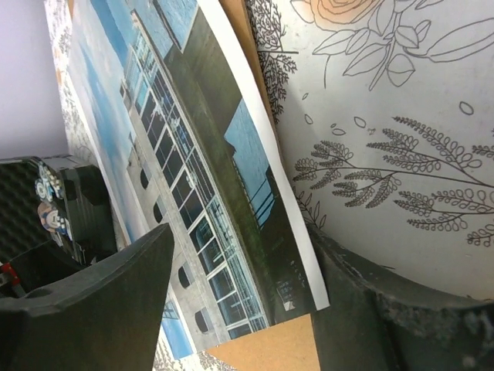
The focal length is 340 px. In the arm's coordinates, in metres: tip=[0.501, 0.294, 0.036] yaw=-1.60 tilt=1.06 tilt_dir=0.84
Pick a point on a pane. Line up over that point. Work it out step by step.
Pane: pixel (232, 312)
Spot straight below the gripper: (264, 221)
Offset right in the picture ≈ -0.035 m
Offset up in the picture ≈ -0.073 m
Picture right, in the arm's axes = (cos(yaw), sin(yaw)) = (cos(-1.60), sin(-1.60)) = (-0.029, -1.000)
Picture up, in the arm's axes = (-sin(yaw), cos(yaw)) = (1.000, -0.029)
Move = offset right · picture right + offset up · picture up = -0.035 · (-0.029, -1.000) + (-0.073) · (1.000, -0.029) = (-0.072, 0.037) m
Goal = tip + move = (0.501, 0.294) + (-0.072, 0.037) = (0.429, 0.331) m
Distance to move = √((-0.072)² + 0.037²) = 0.081 m
Already lined up (within 0.02 m)? 0.081 ≥ 0.02, so no
